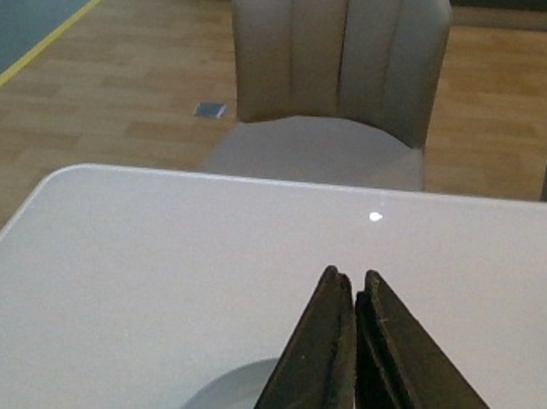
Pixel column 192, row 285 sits 64.4 cm from the camera.
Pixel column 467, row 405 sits 7.3 cm from the camera.
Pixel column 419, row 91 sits 122.3 cm from the camera.
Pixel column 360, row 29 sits 122.5 cm from the camera.
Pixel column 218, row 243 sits 70.2 cm from the camera.
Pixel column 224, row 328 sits 59.2 cm from the camera.
